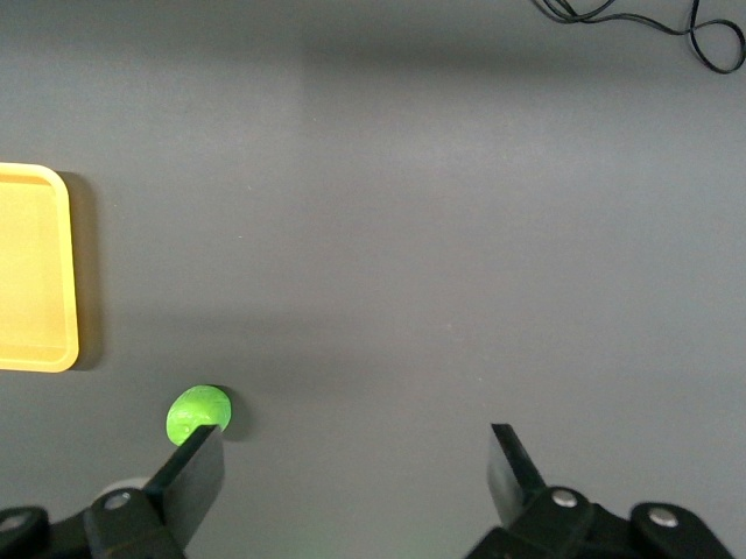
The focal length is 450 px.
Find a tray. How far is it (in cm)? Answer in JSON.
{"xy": [69, 268], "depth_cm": 56.1}
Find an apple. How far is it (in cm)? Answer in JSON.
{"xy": [199, 412], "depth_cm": 55.8}
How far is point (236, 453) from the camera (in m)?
0.636
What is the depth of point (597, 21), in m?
0.520
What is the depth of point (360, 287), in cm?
58.6
